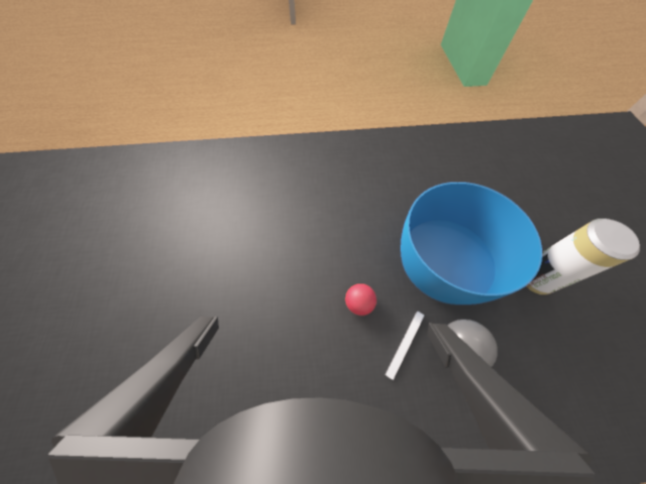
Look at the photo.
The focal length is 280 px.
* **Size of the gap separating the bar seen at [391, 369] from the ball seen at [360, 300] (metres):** 0.056
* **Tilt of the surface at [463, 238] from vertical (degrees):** 90
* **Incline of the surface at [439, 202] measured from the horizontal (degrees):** 82
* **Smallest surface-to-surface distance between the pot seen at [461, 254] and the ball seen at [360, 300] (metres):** 0.061
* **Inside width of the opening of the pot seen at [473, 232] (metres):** 0.169
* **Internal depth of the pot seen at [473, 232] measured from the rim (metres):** 0.083
